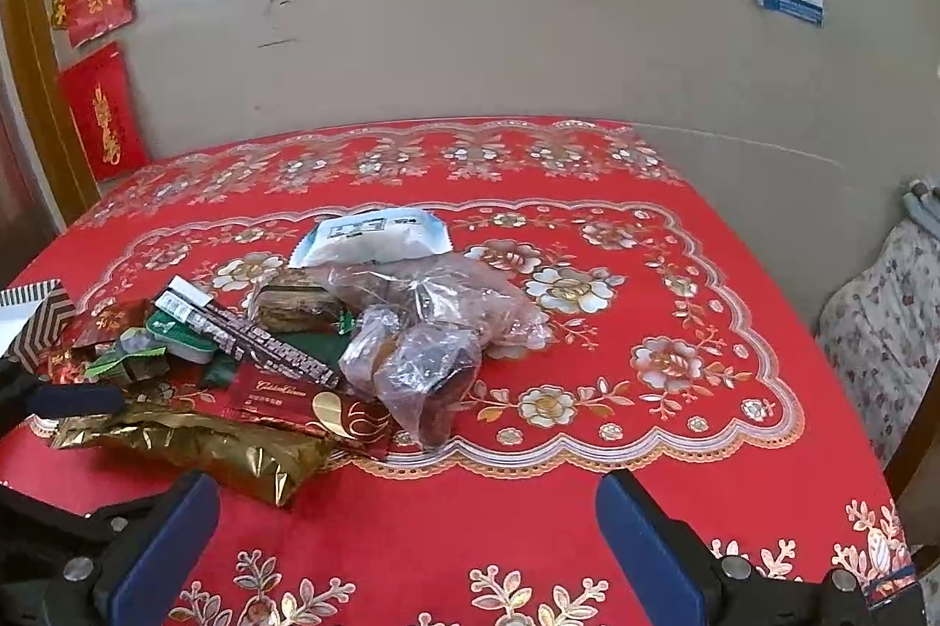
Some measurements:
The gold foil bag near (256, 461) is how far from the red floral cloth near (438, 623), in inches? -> 4.0 inches
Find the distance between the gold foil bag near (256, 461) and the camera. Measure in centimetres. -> 18.4 centimetres
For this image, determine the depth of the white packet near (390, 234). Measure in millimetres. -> 242 millimetres
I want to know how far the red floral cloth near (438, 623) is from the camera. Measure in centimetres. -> 14.9 centimetres
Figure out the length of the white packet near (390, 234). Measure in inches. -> 3.4 inches
